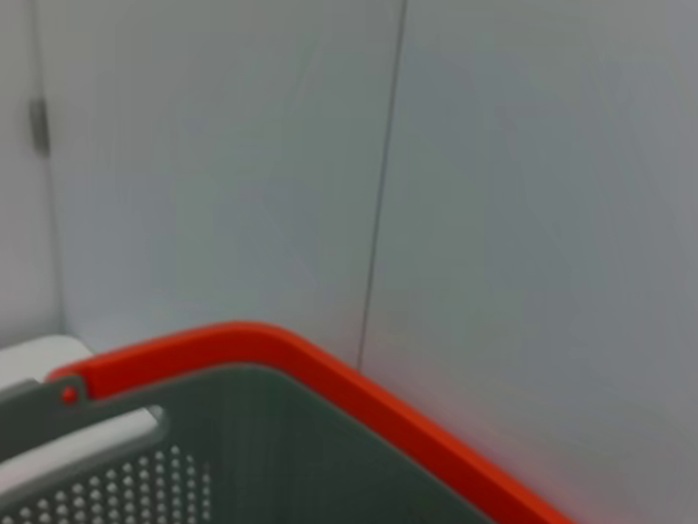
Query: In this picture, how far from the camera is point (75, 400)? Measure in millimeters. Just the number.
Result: 423
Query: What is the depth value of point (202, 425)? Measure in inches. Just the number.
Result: 19.0
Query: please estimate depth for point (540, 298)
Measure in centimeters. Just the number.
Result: 36.5
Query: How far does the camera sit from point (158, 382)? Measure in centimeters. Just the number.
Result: 45.2
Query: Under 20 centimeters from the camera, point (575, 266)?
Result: No.
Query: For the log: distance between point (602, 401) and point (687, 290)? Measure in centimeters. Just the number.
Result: 6.8
